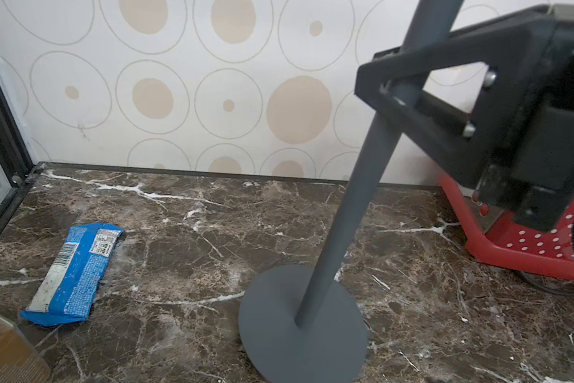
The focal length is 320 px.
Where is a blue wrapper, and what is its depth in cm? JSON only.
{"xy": [63, 299], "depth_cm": 32.3}
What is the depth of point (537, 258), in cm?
42.7
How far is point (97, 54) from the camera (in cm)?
42.3
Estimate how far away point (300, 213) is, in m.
0.480
